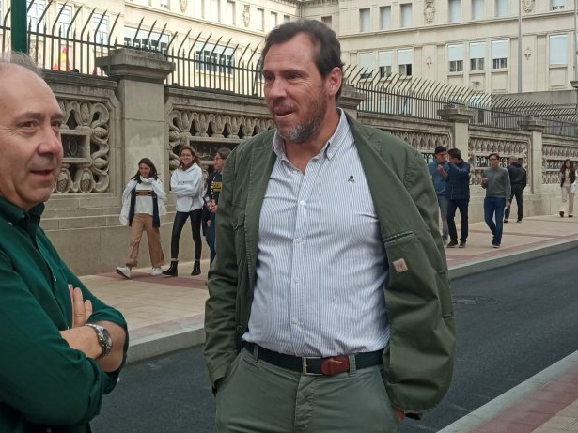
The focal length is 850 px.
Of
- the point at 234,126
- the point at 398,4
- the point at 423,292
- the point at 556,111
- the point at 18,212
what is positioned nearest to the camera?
the point at 18,212

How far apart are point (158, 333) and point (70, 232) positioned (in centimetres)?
423

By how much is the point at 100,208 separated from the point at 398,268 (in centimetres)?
1060

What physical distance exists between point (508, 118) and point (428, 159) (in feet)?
20.8

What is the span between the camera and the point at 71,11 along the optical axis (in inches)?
1888

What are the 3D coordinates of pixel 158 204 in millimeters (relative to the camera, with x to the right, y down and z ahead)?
(-1882, -178, 12280)

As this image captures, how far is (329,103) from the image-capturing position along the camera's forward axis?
267cm

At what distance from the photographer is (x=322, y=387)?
250 cm

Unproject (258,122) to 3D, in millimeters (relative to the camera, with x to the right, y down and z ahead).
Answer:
(-556, -1733, 15683)

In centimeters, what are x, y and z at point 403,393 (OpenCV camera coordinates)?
(33, 51, 249)

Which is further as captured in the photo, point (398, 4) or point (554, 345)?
point (398, 4)

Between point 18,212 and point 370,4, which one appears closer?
point 18,212

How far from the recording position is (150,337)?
8016 mm

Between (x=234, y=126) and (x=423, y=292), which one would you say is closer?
(x=423, y=292)

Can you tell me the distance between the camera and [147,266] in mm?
13435

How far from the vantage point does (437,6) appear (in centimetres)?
6656

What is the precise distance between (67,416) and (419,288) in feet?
3.76

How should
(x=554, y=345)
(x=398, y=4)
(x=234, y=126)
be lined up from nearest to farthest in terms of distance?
(x=554, y=345) < (x=234, y=126) < (x=398, y=4)

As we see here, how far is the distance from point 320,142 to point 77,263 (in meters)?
10.0

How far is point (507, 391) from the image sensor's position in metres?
6.38

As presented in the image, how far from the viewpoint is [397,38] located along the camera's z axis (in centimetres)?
6916

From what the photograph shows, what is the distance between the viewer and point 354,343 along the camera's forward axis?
253cm

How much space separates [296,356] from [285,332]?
0.08 metres
